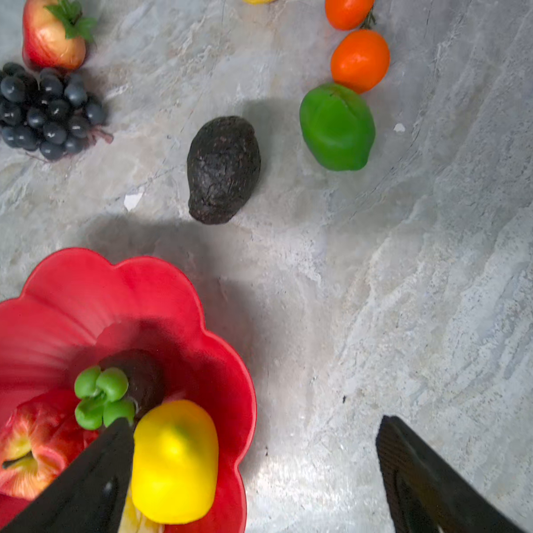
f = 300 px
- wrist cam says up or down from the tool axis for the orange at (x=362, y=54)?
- up
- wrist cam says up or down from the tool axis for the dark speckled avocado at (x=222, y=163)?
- up
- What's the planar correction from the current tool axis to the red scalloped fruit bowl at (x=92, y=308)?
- 14.1 centimeters left, then 6.7 centimeters down
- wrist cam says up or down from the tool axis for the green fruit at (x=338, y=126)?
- up
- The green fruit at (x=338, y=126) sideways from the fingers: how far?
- 6.3 centimeters right
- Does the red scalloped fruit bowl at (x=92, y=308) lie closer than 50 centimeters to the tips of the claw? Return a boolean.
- true
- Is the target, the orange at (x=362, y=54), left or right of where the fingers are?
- right
